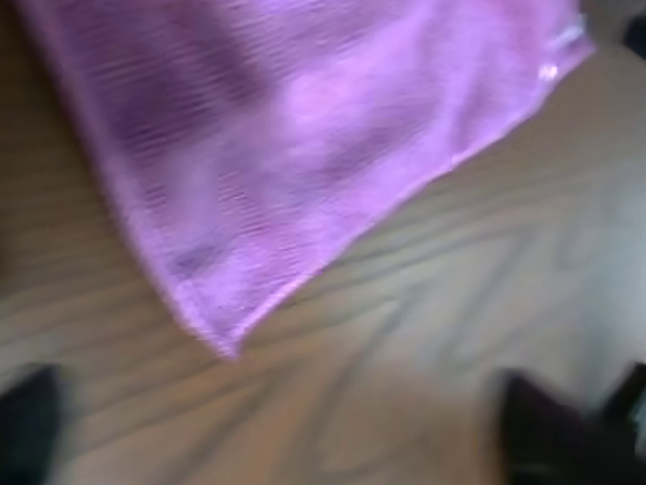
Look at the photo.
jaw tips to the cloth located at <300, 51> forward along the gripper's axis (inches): 4
